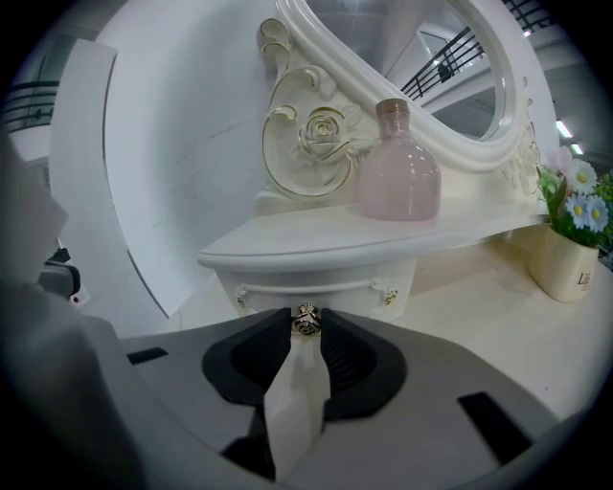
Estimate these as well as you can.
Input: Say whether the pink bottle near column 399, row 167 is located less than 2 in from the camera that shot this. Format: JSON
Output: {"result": false}
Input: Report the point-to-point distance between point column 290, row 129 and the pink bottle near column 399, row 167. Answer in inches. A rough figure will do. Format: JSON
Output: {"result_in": 6}
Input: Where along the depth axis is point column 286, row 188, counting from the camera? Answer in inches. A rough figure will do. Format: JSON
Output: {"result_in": 7}
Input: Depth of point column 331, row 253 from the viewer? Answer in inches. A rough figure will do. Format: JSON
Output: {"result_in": 3}
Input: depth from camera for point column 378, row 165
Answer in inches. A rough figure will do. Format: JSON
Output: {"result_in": 4}
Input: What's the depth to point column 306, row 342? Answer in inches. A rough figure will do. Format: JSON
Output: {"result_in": 5}
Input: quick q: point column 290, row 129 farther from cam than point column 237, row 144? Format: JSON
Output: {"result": false}
